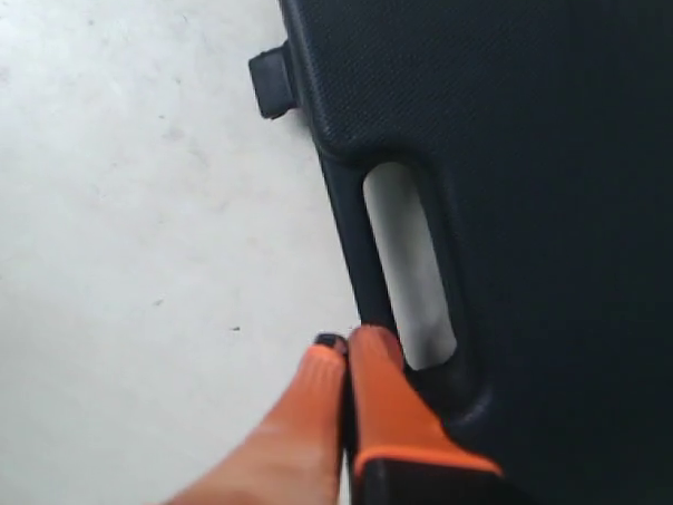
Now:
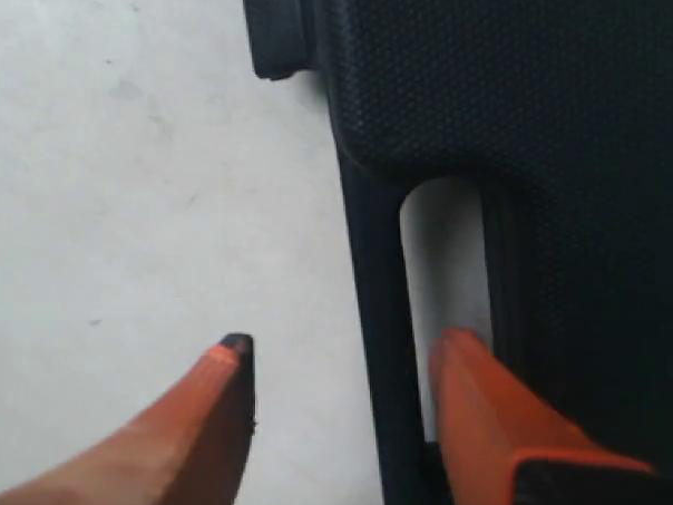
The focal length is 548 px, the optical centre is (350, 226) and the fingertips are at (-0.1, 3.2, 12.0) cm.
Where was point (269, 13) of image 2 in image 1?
[267, 77]
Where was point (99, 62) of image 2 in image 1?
[155, 118]
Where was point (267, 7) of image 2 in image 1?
[266, 73]
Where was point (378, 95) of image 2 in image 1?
[336, 109]
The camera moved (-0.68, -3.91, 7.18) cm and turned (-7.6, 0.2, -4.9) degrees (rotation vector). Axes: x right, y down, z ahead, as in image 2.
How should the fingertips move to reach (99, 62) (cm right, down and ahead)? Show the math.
Match in image 1: (155, 118)
Lens distortion: small
With the camera's turn undone = (155, 118) rotated by (7.6, -0.2, 4.9) degrees = (159, 23)
Disparity in x = 159 - 99 = 60 px
Pixels from centre = 159 - 350 = -191 px
Depth = (focal length * move right - pixels from centre * move ahead) / disparity = (548 * (-0.68) - (-191) * 7.18) / 60 = (-372.64 - (-1371.38)) / 60 = 998.74 / 60 = 16.6 cm
Right of the camera = (x - centre x) * depth / focal length = (99 - 350) * 16.6 / 548 = -7.6 cm
Down from the camera = (y - centre y) * depth / focal length = (62 - 226) * 16.6 / 548 = -5.0 cm
Offset = (right, down, depth) - fingertips = (-7.6, -5.0, 16.6) - (-0.1, 3.2, 12.0) = (-7.5, -8.2, 4.6) cm
Would the fingertips close on that exact spot? no
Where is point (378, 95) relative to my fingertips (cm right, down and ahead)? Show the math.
Match in image 1: (336, 109)
Lens distortion: small
With the camera's turn undone = (336, 109) rotated by (7.6, -0.2, 4.9) degrees = (347, 29)
Disparity in y = 29 - 95 = -66 px
Pixels from centre = 29 - 226 = -197 px
Depth = (focal length * move down - pixels from centre * move ahead) / disparity = (548 * (-3.91) - (-197) * 7.18) / (-66) = (-2142.68 - (-1414.46)) / (-66) = -728.22 / (-66) = 11.0 cm
Right of the camera = (x - centre x) * depth / focal length = (378 - 350) * 11.0 / 548 = 0.6 cm
Down from the camera = (y - centre y) * depth / focal length = (95 - 226) * 11.0 / 548 = -2.6 cm
Offset = (right, down, depth) - fingertips = (0.6, -2.6, 11.0) - (-0.1, 3.2, 12.0) = (0.7, -5.8, -1.0) cm
Would the fingertips close on that exact spot? no
